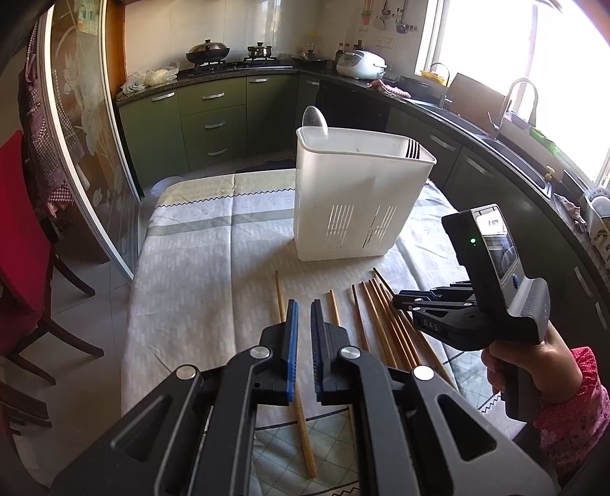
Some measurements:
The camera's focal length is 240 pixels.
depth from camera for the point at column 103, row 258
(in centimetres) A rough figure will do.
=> 104
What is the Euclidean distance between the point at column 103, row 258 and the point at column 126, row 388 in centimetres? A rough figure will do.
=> 134
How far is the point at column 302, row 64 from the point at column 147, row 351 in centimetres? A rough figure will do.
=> 199
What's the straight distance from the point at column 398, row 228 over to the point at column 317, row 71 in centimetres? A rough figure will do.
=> 155
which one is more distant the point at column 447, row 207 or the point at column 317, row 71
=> point at column 317, row 71
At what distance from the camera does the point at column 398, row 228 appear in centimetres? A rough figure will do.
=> 28
